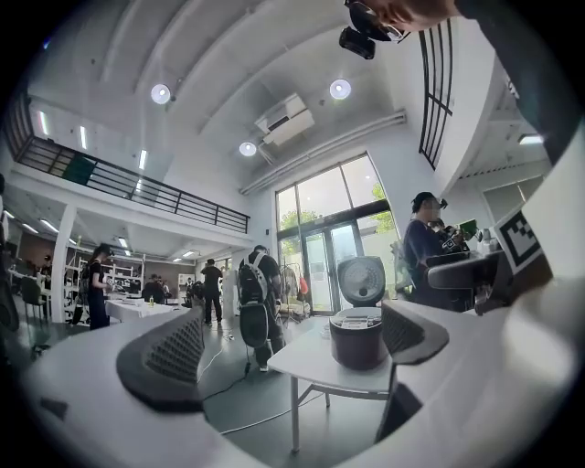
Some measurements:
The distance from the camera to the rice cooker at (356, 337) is one foot.
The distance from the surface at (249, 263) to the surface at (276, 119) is eleven feet.
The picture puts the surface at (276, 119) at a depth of nine feet.
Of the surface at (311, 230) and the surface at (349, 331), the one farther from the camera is the surface at (311, 230).
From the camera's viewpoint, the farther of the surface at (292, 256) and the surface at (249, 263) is the surface at (292, 256).
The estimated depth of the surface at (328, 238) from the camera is twelve feet.
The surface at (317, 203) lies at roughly fourteen feet from the camera.
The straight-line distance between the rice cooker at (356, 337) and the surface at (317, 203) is fourteen feet.
